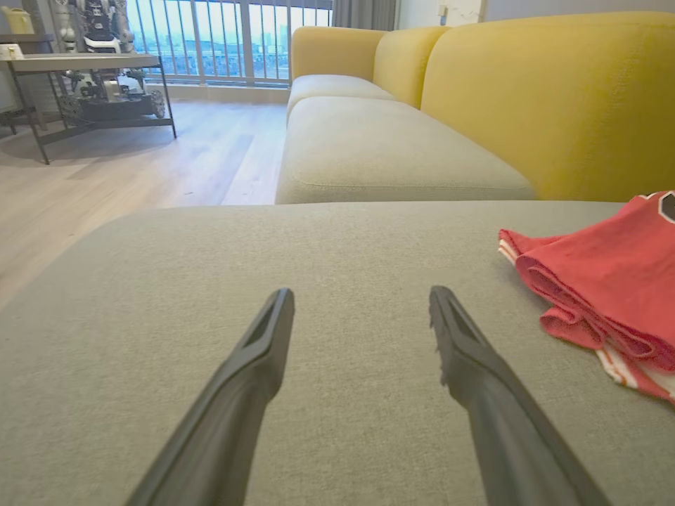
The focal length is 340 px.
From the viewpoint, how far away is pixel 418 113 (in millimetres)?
1311

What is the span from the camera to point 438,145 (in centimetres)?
87.4

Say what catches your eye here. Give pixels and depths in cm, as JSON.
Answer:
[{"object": "yellow backrest", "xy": [578, 92], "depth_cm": 66.1}, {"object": "table", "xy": [70, 63], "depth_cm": 164.3}]

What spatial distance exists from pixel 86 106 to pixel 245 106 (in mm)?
1304

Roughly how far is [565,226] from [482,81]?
81.3 centimetres

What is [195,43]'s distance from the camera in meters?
3.503

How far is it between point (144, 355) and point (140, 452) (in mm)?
72

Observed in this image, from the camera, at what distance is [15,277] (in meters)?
0.939

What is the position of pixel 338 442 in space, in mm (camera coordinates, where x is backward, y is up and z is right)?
(-195, -110, 1)

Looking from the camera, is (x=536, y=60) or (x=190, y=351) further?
(x=536, y=60)

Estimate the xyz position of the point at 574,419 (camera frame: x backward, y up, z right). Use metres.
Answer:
(-0.204, -0.108, 0.153)

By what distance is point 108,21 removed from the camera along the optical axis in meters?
2.288

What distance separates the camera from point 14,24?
2.247 meters

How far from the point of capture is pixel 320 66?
267.5 cm

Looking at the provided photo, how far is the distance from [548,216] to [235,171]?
153.4 centimetres

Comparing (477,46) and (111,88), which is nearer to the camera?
(477,46)

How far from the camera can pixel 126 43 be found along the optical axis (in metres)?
2.456

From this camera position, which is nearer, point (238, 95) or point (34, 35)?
point (34, 35)
